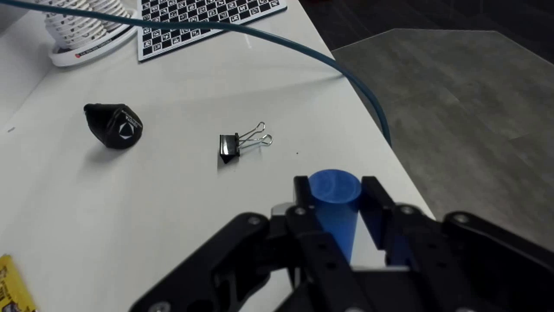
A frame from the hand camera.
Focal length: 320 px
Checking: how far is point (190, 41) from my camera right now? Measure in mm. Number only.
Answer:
623
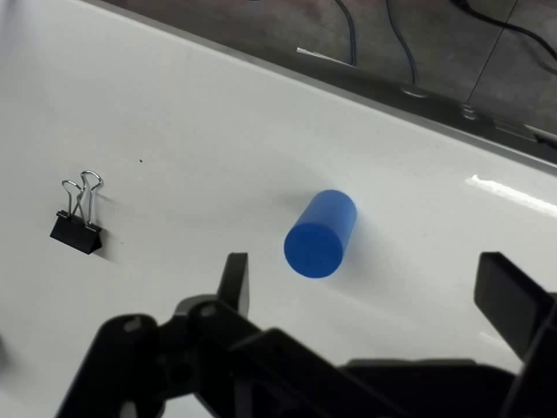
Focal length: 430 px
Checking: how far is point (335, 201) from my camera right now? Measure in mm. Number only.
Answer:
240
